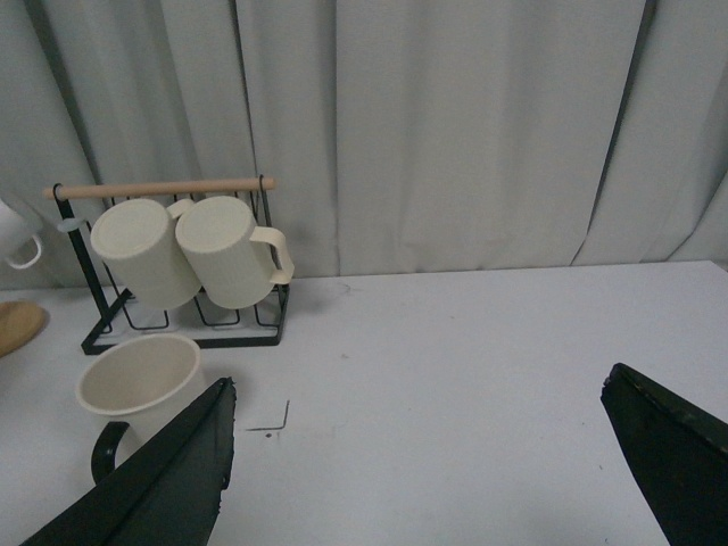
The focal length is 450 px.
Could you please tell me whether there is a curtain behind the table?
Yes, there is a pale grey curtain hanging behind the table.
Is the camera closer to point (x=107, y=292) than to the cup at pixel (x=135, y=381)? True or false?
false
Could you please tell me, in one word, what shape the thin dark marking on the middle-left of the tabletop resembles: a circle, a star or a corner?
Corner
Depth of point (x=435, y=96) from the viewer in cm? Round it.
Around 50 cm.
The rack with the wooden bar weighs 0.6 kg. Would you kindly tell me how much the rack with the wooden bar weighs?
The rack with the wooden bar weighs 0.6 kg.
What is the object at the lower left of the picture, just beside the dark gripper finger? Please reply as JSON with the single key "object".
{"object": "mug"}
